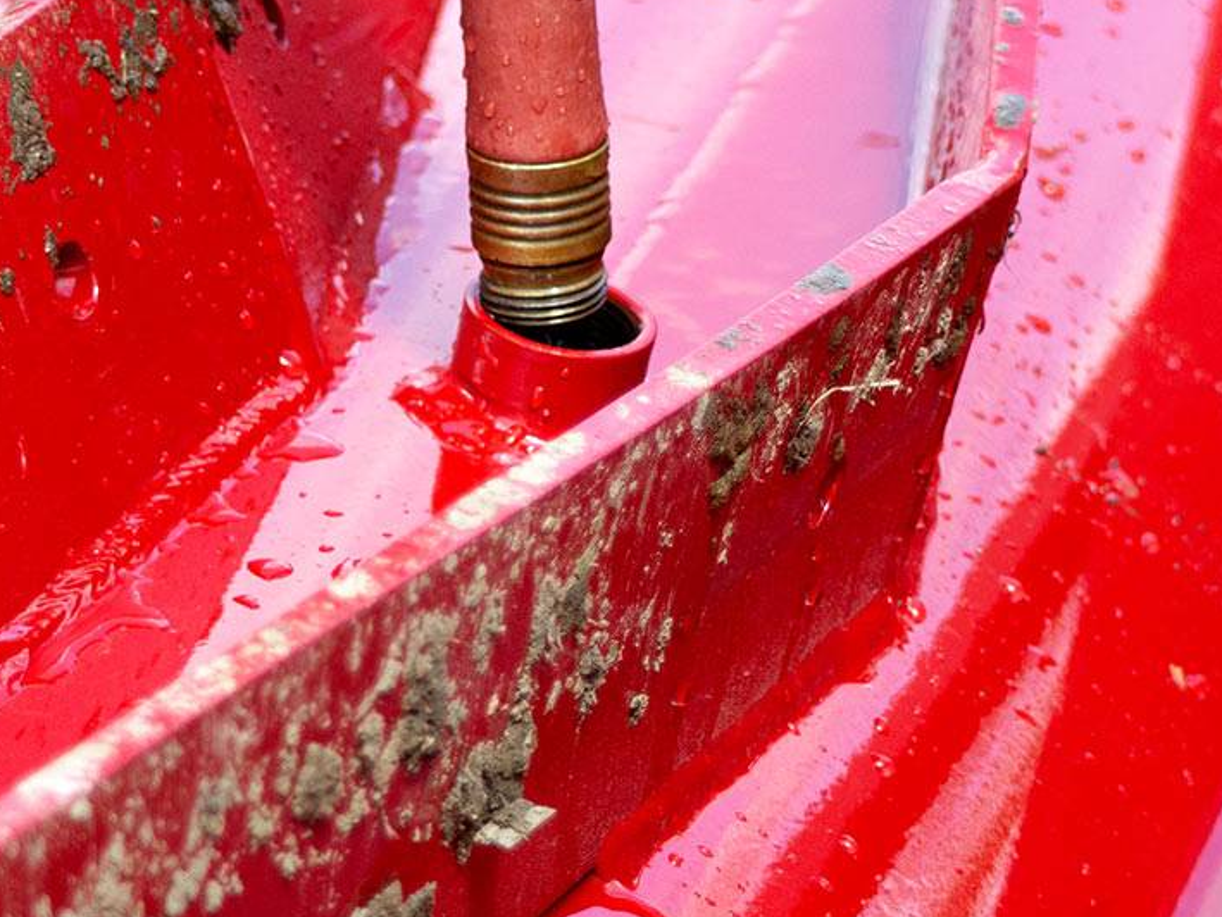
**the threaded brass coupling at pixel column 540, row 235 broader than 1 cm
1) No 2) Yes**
2

